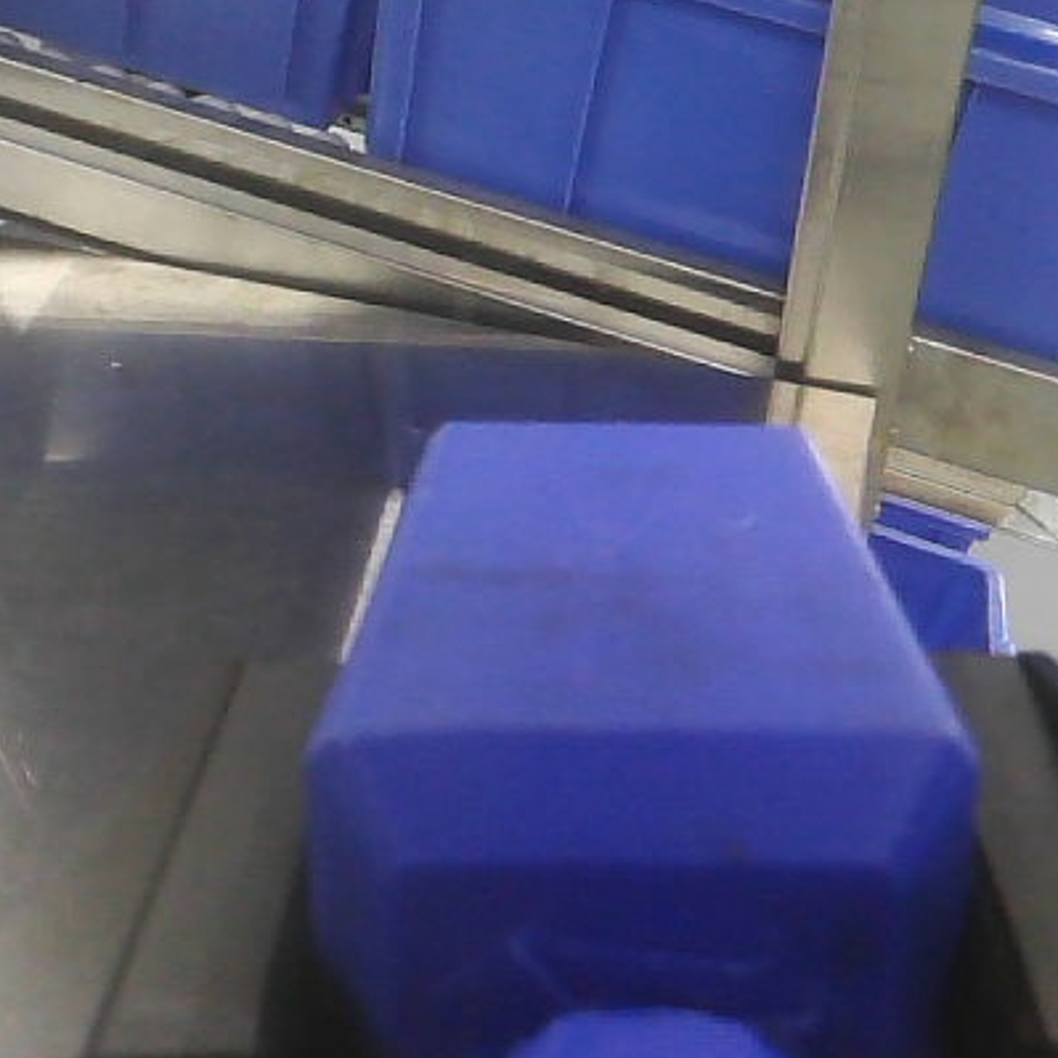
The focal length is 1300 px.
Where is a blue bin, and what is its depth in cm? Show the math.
Pixel: (640, 762)
Edges: (314, 746), (969, 746)
Apparent size = 969 - 314 = 655 px
Real size ≈ 3.9 cm
Distance = focal length * real size / apparent size = 1300 * 3.9 / 655 = 7.7 cm
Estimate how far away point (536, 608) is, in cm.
9.0
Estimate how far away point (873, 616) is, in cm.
8.8
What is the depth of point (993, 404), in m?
0.682
